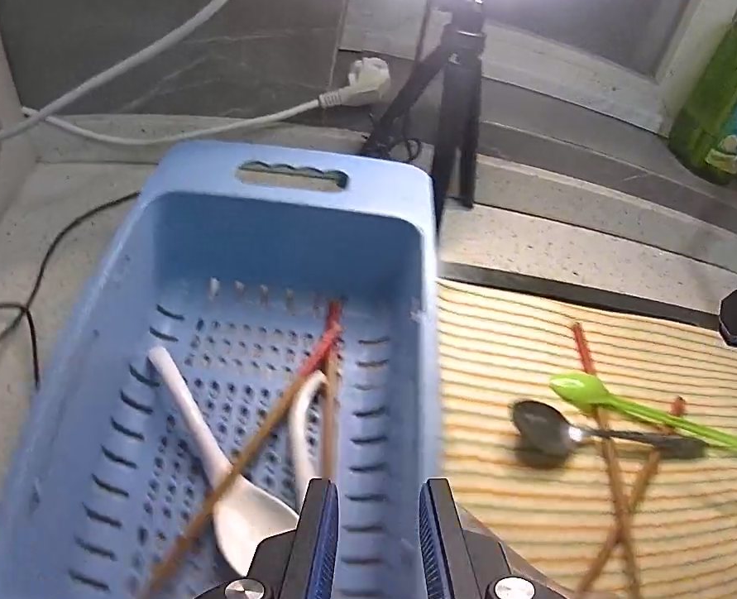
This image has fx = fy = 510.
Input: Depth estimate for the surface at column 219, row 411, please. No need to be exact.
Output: 282 millimetres
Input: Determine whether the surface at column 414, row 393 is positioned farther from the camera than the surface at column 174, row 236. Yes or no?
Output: no
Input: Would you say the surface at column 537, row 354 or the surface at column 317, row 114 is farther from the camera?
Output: the surface at column 317, row 114
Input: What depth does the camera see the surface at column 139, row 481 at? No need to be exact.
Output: 244 millimetres
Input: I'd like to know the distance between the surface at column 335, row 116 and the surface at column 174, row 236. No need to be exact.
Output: 191 millimetres
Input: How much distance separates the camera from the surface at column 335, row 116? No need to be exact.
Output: 427 millimetres
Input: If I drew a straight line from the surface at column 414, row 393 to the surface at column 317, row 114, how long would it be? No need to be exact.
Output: 292 millimetres
